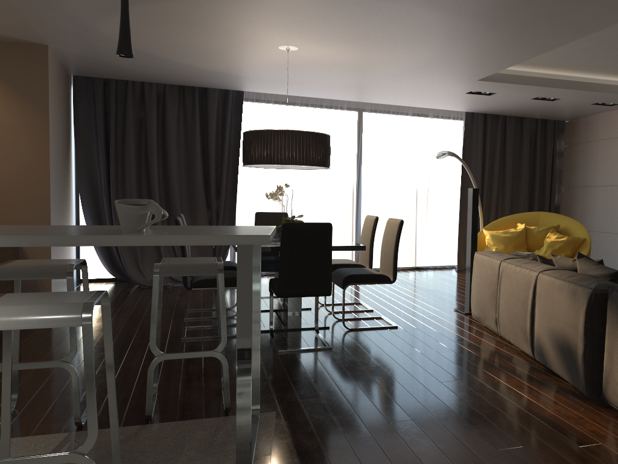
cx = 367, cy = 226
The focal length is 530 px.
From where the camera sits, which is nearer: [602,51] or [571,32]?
[571,32]

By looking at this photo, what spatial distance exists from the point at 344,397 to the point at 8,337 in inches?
68.6

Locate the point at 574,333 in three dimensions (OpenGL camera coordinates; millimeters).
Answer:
(1247, -643, -3193)

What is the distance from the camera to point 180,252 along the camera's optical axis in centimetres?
696

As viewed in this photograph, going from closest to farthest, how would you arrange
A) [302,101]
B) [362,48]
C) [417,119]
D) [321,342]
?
[321,342] → [362,48] → [302,101] → [417,119]

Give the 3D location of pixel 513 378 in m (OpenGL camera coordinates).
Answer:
(0.95, -0.99, -3.46)

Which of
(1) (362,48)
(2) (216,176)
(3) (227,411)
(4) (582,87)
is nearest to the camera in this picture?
(3) (227,411)

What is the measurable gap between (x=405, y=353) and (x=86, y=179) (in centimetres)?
482

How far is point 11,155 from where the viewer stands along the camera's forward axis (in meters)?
4.88

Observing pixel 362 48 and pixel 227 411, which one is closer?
pixel 227 411

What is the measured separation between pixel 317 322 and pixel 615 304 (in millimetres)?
2427

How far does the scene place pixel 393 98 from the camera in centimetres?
723

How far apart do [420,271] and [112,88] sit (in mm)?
4993

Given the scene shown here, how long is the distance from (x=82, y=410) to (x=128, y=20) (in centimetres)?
204

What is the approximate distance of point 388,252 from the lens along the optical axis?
4.83 metres

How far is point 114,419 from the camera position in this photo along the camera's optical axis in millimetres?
2054

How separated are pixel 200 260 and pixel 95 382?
1.22 m

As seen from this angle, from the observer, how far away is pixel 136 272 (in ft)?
21.6

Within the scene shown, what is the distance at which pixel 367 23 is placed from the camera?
13.5ft

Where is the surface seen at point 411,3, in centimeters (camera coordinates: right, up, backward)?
(31, 154, -368)

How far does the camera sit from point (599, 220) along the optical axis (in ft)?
26.5

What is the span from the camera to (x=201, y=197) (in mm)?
7050

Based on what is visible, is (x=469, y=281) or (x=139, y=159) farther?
(x=139, y=159)
